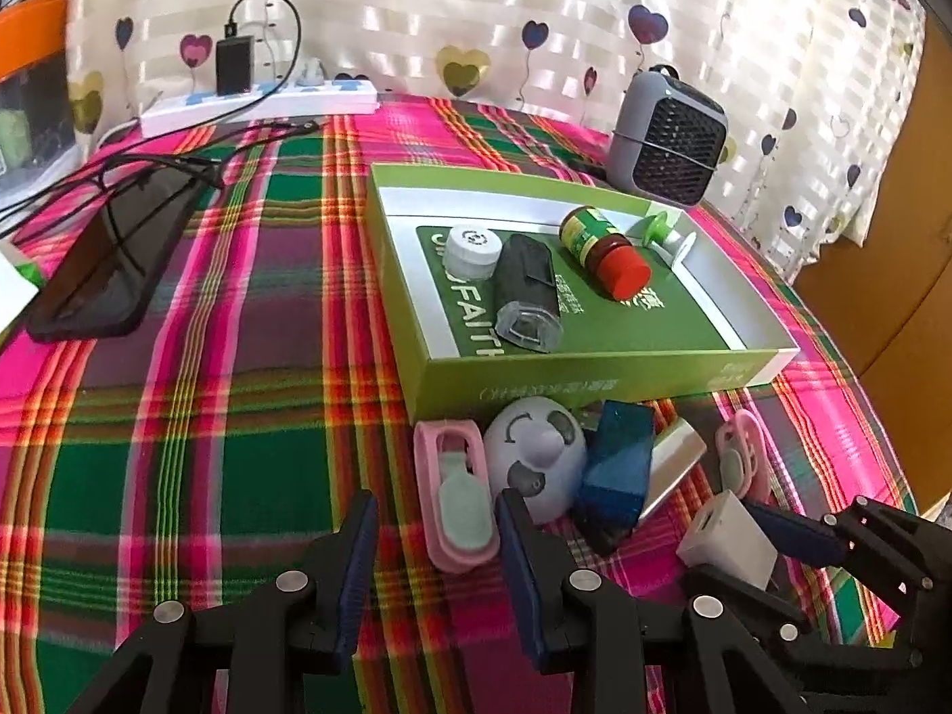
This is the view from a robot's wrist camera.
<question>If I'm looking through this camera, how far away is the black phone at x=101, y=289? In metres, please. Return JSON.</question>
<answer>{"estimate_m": 0.152}</answer>
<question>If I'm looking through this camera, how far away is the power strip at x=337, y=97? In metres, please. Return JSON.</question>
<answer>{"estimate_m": 0.335}</answer>
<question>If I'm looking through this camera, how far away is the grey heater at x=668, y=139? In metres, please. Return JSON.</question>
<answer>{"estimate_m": 0.274}</answer>
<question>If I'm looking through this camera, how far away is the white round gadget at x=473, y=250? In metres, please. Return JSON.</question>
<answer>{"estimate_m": 0.186}</answer>
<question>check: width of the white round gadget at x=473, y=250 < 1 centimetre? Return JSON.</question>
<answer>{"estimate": false}</answer>
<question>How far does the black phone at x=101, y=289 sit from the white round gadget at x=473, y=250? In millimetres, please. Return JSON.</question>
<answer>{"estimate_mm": 185}</answer>
